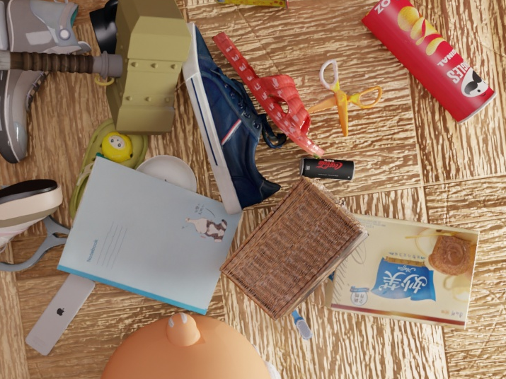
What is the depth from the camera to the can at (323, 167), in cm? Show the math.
Edges: (300, 167), (354, 170)
True span across the line of sight ≈ 8.5 cm
Span in pixels = √((354 − 300)² + (170 − 167)²) = 54 px
Focal length ≈ 650 px
Distance from the camera = focal length × true span ÷ span in pixels = 650 × 8.5 ÷ 54 = 102.3 cm
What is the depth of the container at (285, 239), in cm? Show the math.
Edges: (337, 201), (247, 296)
True span across the line of sight ≈ 19.2 cm
Span in pixels = √((337 − 247)² + (296 − 201)²) = 131 px
Distance from the camera = focal length × true span ÷ span in pixels = 650 × 19.2 ÷ 131 = 95.3 cm
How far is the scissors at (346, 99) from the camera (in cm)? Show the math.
Edges: (320, 66), (379, 101)
True span across the line of sight ≈ 10.8 cm
Span in pixels = √((379 − 320)² + (101 − 66)²) = 69 px
Distance from the camera = focal length × true span ÷ span in pixels = 650 × 10.8 ÷ 69 = 101.7 cm
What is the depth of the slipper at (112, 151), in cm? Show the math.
Edges: (112, 120), (71, 218)
True span across the line of sight ≈ 16.6 cm
Span in pixels = √((112 − 71)² + (218 − 120)²) = 106 px
Distance from the camera = focal length × true span ÷ span in pixels = 650 × 16.6 ÷ 106 = 101.8 cm
